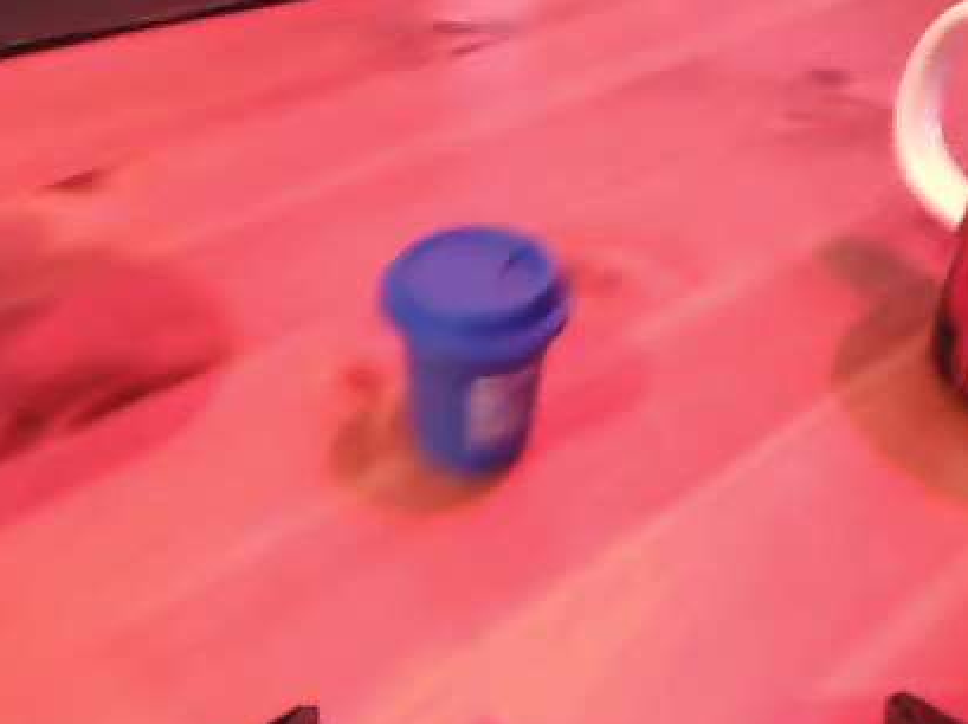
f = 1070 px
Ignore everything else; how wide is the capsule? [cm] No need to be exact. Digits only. 3
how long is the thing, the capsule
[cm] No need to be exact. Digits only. 5
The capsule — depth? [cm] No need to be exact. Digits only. 19
